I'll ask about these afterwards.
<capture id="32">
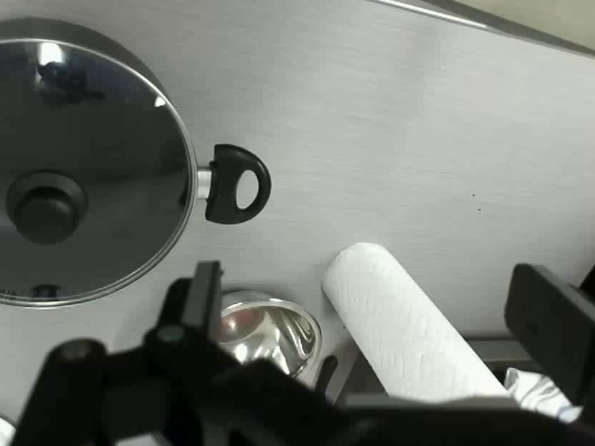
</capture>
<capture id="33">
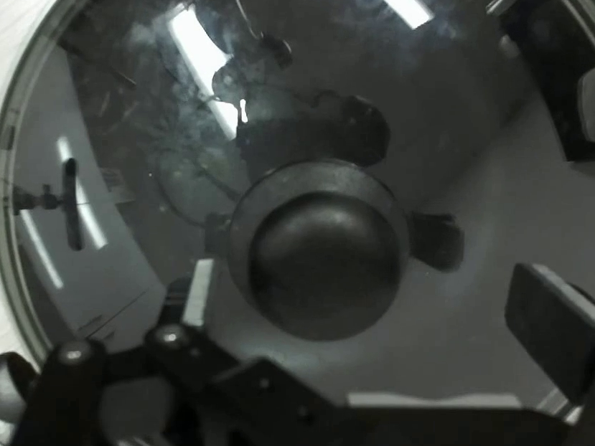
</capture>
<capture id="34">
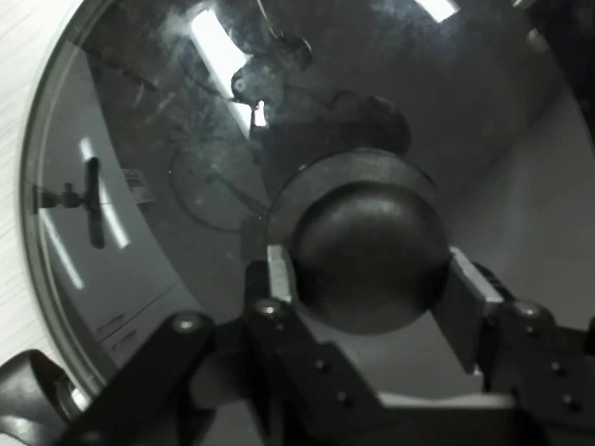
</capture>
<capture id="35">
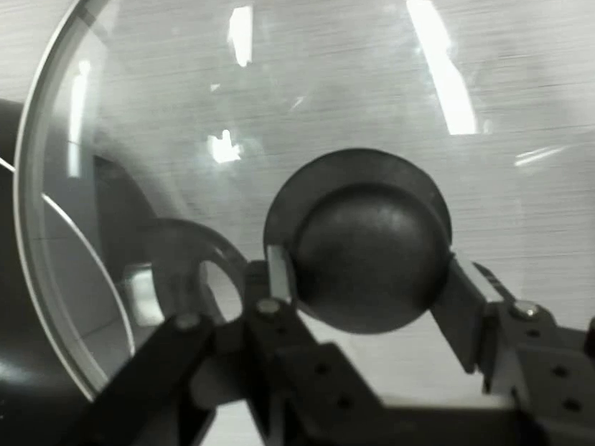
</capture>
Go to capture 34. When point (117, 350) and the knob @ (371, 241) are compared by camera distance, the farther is point (117, 350).
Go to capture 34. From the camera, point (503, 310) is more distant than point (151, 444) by 46 millimetres.
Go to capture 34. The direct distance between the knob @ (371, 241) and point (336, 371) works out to 68 millimetres.
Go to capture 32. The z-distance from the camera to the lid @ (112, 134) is 423 millimetres.
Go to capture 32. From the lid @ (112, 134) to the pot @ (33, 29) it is 101 millimetres.
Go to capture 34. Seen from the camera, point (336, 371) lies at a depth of 96 millimetres.
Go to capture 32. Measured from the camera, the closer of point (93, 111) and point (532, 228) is point (93, 111).
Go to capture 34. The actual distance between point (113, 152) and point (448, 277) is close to 140 millimetres.
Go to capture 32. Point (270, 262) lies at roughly 685 millimetres from the camera.
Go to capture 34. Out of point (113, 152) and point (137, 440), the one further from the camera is point (113, 152).
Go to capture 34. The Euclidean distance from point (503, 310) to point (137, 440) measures 91 millimetres.
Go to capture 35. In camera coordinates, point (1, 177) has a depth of 355 millimetres.
